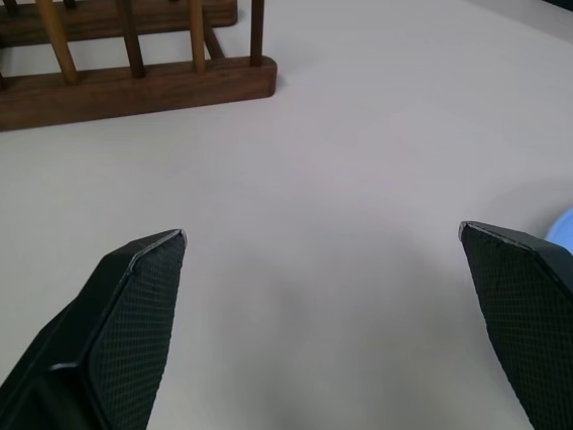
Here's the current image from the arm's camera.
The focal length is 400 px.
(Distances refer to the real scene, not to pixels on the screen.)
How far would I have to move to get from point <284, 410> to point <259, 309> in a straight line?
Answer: 3.9 centimetres
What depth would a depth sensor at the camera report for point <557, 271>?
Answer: 6.9 centimetres
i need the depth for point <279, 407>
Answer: 14.3 centimetres
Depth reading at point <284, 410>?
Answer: 14.2 centimetres
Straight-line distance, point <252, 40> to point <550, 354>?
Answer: 23.6 centimetres
